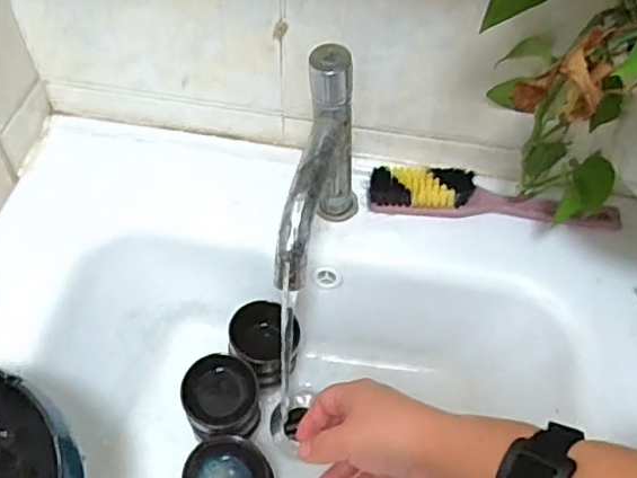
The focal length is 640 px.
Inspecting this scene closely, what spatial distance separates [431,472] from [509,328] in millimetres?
216

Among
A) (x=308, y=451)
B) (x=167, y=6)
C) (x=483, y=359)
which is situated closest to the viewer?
(x=308, y=451)

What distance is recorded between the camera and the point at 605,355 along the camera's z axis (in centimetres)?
53.6

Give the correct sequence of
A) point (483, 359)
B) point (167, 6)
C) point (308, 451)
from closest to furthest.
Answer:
point (308, 451) → point (167, 6) → point (483, 359)

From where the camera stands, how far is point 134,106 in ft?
2.051

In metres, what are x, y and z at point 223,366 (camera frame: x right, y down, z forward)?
(-0.075, 0.102, 0.510)

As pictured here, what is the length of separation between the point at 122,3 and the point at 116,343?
29.2 cm

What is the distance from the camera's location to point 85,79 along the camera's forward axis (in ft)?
1.968

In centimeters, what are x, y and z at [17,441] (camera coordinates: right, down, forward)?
(-19.7, 13.2, 41.8)

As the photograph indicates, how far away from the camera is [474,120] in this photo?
567mm

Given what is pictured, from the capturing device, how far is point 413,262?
0.606 metres

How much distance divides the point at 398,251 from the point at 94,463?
0.326 m

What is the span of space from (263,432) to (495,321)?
0.236 m

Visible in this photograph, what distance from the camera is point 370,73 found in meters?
0.549

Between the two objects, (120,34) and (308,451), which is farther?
(120,34)

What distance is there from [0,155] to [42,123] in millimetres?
65

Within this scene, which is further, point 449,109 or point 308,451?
point 449,109

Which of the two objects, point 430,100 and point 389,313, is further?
point 389,313

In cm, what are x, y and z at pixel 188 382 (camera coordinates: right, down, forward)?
(-10.2, 11.3, 50.2)

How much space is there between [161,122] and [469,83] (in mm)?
298

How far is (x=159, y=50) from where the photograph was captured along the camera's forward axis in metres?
0.567

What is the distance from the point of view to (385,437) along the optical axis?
0.406 metres

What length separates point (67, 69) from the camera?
594 millimetres
